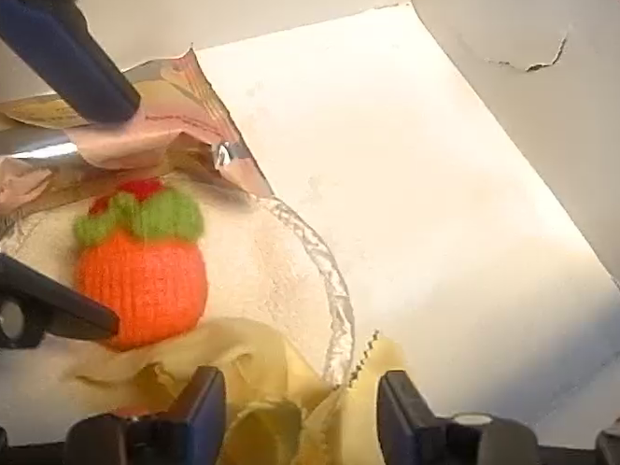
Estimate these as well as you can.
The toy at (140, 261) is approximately 36 mm in width.
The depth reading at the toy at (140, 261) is 188 mm.
